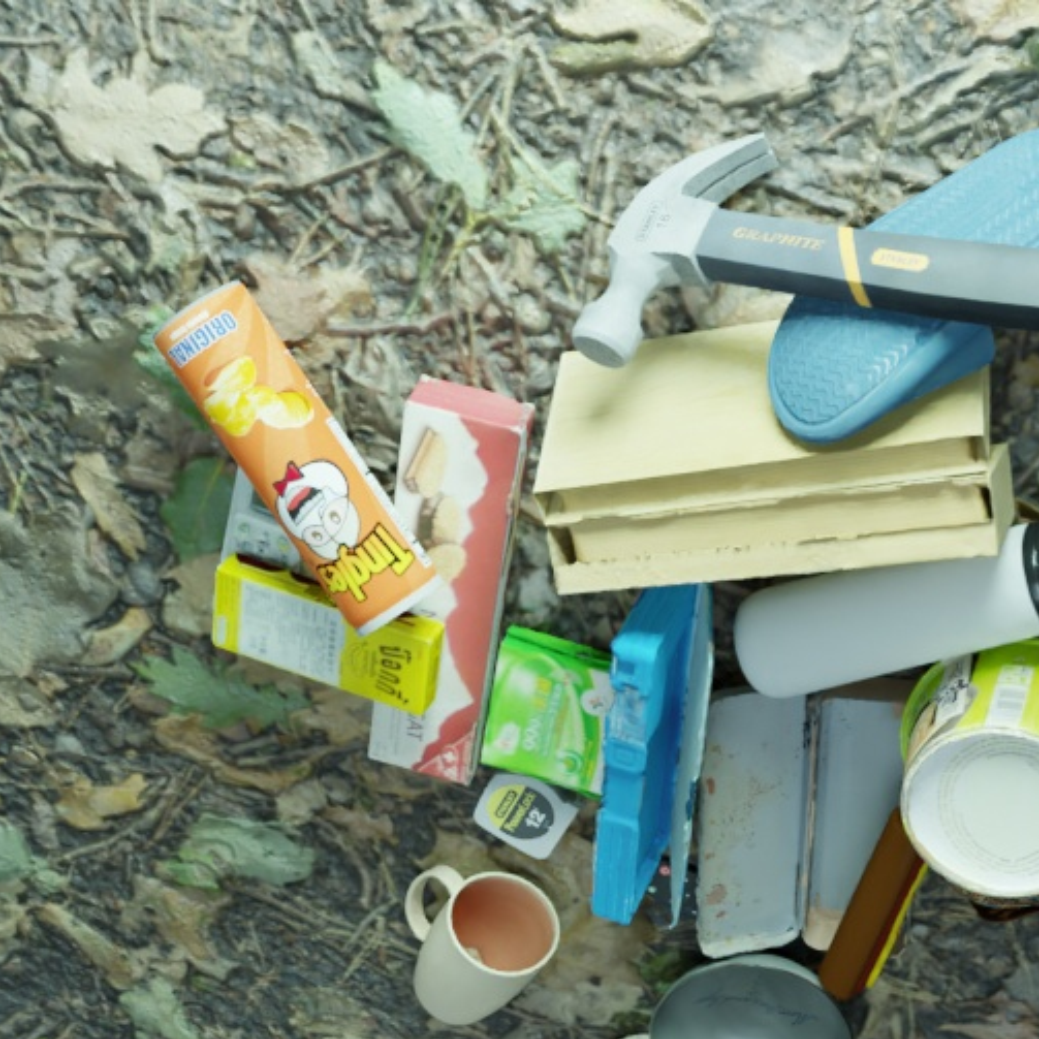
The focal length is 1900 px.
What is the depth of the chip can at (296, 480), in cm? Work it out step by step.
Edge pixels: (193, 303), (402, 615)
Real size across the line of sight ~ 22.3 cm
Size in pixels = sqrt((402 - 193)**2 + (615 - 303)**2) = 376 px
Distance from the camera = focal length * real size / size in pixels = 1900 * 22.3 / 376 = 112.7 cm
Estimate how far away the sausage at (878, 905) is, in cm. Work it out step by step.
Edge pixels: (908, 838), (834, 999)
Real size across the line of sight ~ 11.7 cm
Size in pixels = sqrt((908 - 834)**2 + (999 - 838)**2) = 177 px
Distance from the camera = focal length * real size / size in pixels = 1900 * 11.7 / 177 = 125.6 cm
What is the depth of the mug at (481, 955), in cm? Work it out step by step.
Edge pixels: (451, 867), (451, 1025)
Real size across the line of sight ~ 11.3 cm
Size in pixels = 1025 - 867 = 158 px
Distance from the camera = focal length * real size / size in pixels = 1900 * 11.3 / 158 = 135.9 cm
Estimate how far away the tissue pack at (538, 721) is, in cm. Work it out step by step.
Edge pixels: (569, 640), (540, 780)
Real size across the line of sight ~ 9.4 cm
Size in pixels = sqrt((569 - 540)**2 + (780 - 640)**2) = 143 px
Distance from the camera = focal length * real size / size in pixels = 1900 * 9.4 / 143 = 124.9 cm
